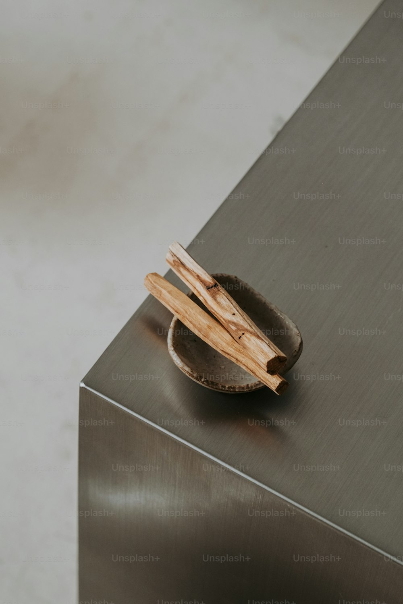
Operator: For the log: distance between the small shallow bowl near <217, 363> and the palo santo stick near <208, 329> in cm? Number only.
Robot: 2.5
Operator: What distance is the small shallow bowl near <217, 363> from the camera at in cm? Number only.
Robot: 57.3
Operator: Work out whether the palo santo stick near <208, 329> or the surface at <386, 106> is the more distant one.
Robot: surface at <386, 106>
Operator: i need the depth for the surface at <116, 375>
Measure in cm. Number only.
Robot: 56.9
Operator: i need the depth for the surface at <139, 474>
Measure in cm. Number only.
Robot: 59.1
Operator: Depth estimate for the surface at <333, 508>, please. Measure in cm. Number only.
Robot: 52.6
